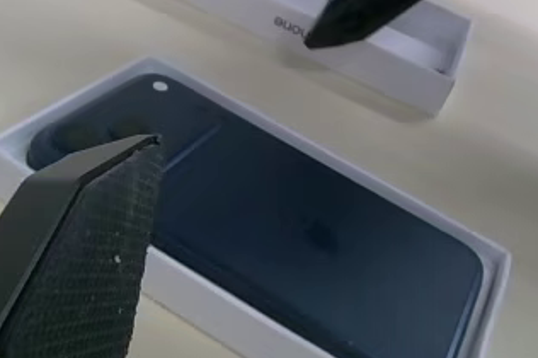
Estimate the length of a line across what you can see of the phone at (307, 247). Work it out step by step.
Physical span ≈ 16.1 cm
Edge pixels: (75, 112), (464, 338)
Span in pixels = √((464 - 75)² + (338 - 112)²) = 450 px
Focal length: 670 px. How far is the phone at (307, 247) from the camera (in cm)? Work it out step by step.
Depth = focal length × physical span / span in pixels = 670 × 16.1 / 450 = 24.0 cm
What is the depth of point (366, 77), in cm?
36.2
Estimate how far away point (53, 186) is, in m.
0.076
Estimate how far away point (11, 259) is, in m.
0.065
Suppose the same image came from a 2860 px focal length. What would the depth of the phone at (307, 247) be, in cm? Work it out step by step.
Depth = focal length × physical span / span in pixels = 2860 × 16.1 / 450 = 102.3 cm
